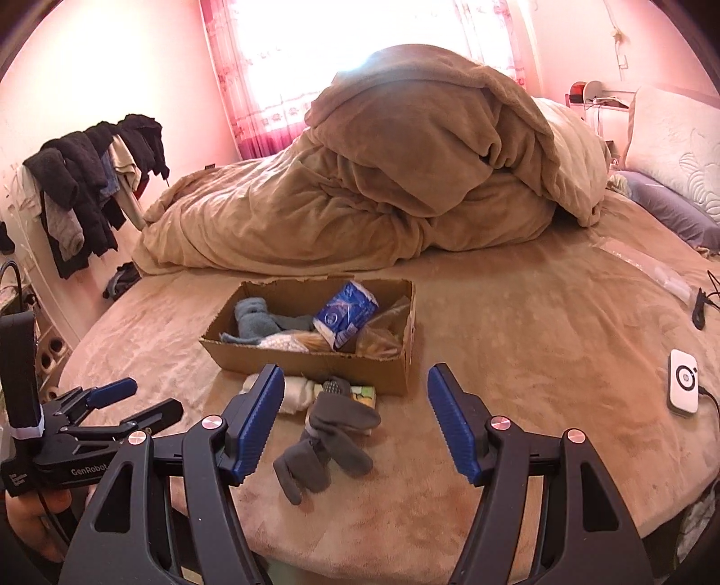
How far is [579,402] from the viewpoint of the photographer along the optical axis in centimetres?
20.3

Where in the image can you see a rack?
(90,180)

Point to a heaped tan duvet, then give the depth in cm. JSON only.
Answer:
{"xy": [405, 180], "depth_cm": 37.8}

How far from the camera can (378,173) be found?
43.2cm

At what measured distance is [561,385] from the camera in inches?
8.95

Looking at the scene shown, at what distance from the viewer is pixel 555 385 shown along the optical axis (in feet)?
0.754

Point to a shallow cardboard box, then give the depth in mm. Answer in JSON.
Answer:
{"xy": [315, 365], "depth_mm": 268}

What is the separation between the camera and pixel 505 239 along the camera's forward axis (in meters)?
0.472

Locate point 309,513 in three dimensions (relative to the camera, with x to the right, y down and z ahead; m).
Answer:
(-0.042, 0.199, 0.193)

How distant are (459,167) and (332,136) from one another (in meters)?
0.196

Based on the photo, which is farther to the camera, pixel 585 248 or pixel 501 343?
pixel 585 248

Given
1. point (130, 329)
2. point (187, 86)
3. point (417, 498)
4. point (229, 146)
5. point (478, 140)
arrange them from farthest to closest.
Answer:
point (229, 146) > point (187, 86) > point (130, 329) > point (478, 140) > point (417, 498)

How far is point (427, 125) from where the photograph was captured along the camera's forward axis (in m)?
0.297

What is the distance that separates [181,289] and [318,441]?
58.4cm

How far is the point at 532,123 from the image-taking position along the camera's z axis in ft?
0.969

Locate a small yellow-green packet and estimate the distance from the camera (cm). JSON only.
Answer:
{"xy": [365, 394], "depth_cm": 25.9}

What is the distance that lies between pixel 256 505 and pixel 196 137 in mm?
2966

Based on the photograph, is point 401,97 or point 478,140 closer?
point 401,97

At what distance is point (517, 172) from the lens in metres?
0.400

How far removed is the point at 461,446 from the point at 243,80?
3356mm

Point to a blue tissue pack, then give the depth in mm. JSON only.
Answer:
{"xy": [347, 313], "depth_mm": 314}

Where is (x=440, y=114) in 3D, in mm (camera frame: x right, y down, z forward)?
(107, -229, 286)
